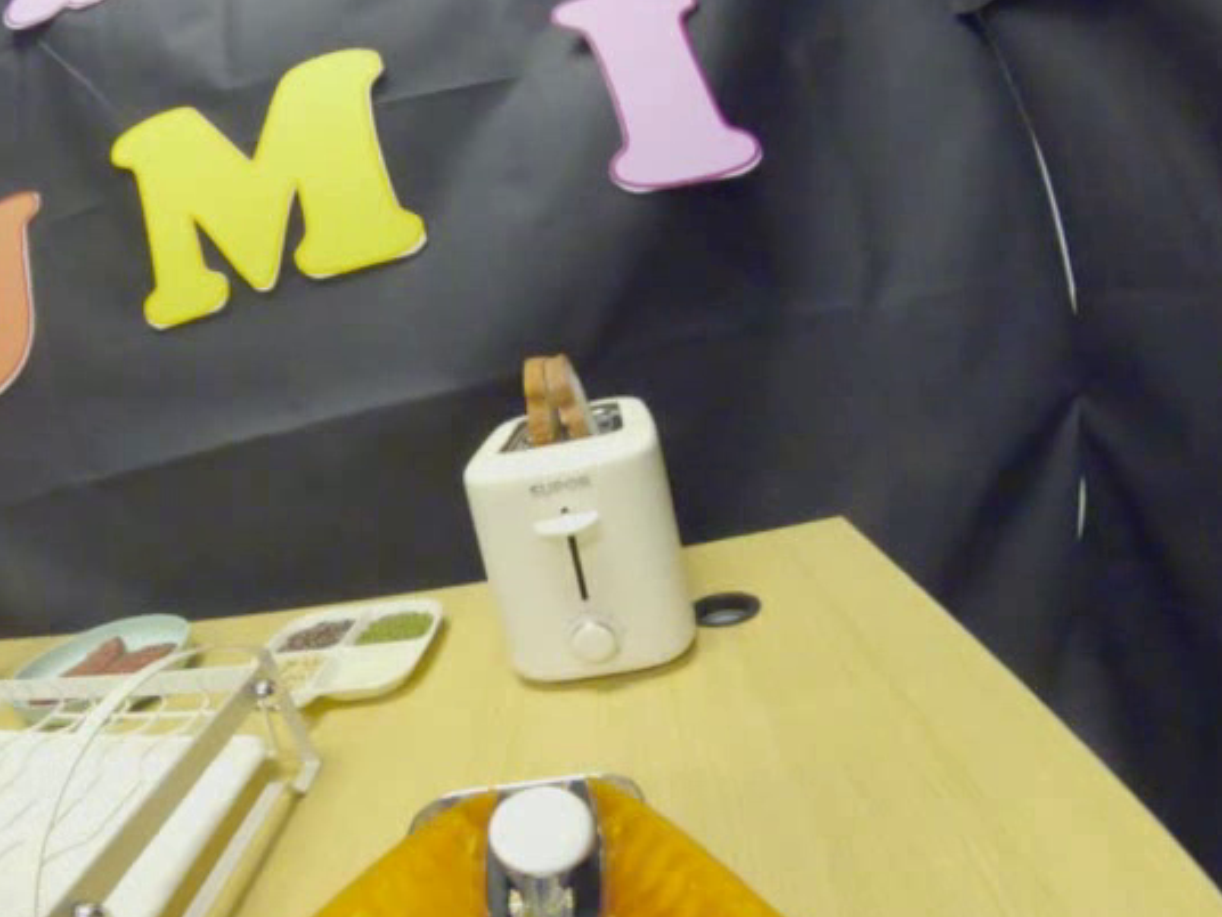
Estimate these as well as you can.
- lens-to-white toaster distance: 40.0 cm
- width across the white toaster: 11.2 cm
